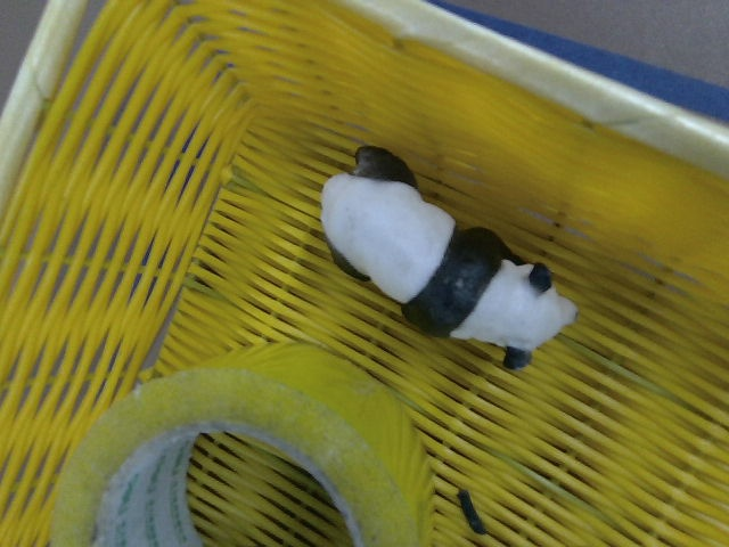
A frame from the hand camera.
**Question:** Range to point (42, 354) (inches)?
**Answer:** 7in

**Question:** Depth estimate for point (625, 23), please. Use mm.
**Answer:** 177mm

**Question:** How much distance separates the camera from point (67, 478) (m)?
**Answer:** 0.16m

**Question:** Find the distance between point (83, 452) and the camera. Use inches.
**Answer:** 6in

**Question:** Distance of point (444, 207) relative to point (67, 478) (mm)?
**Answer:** 148mm

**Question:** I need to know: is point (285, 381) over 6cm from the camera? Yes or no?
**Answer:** Yes

